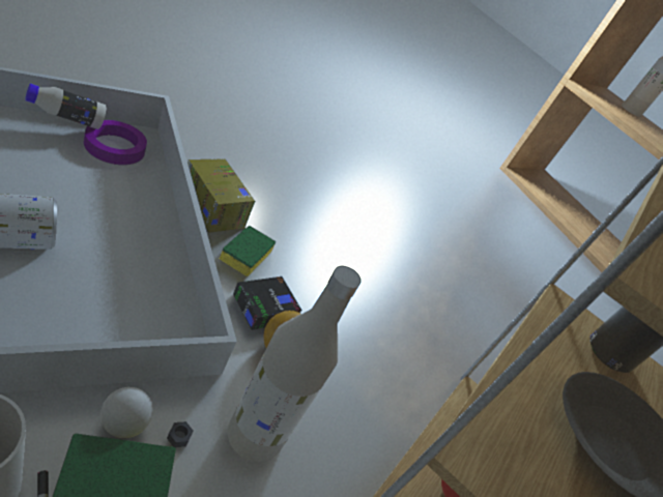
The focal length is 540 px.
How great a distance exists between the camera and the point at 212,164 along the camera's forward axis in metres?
0.98

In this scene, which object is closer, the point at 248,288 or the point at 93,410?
the point at 93,410

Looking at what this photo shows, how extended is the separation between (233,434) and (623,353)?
48.3 cm

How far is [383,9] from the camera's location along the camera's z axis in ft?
8.21

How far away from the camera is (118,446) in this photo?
0.59 m

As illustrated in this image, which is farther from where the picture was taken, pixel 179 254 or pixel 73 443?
pixel 179 254

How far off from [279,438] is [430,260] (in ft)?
1.99

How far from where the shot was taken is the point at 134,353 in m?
0.65

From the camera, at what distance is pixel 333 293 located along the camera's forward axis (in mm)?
520

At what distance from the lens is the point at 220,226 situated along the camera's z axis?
0.95 m

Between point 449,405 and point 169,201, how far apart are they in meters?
0.58

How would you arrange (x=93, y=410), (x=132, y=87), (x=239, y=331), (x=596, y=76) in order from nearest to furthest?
(x=93, y=410), (x=239, y=331), (x=132, y=87), (x=596, y=76)

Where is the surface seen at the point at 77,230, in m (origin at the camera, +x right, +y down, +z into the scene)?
(-0.389, -0.028, 0.830)

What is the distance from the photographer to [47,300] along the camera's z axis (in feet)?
2.37

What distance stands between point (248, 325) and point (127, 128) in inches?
18.71

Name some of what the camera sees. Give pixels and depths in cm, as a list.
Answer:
- ball (126, 412): 60.1 cm
- box (264, 299): 83.8 cm
- sponge (248, 251): 90.8 cm
- plate (616, 431): 58.7 cm

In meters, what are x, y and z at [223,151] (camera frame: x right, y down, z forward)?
(-0.229, -0.205, 1.146)

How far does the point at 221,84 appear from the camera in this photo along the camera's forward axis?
136.1 cm
